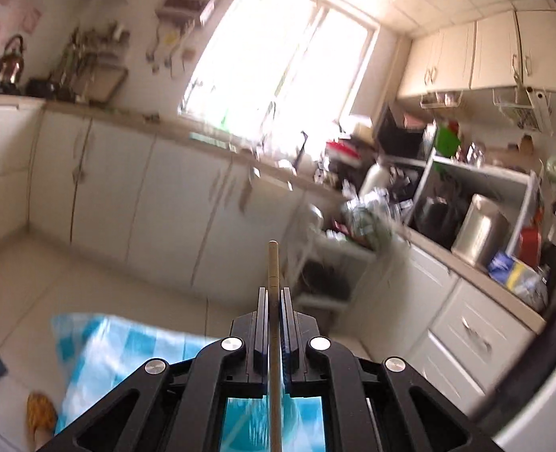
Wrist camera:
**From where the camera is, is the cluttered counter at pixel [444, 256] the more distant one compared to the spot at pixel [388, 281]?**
no

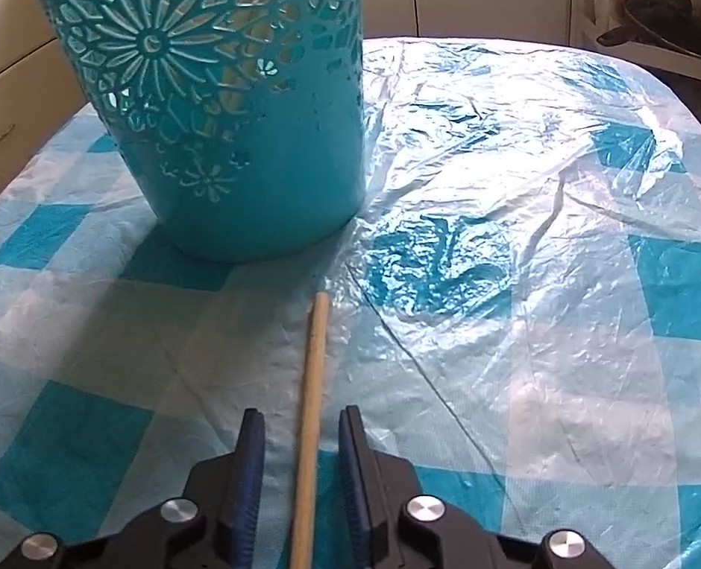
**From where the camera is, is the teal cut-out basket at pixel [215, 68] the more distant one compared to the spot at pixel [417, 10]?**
no

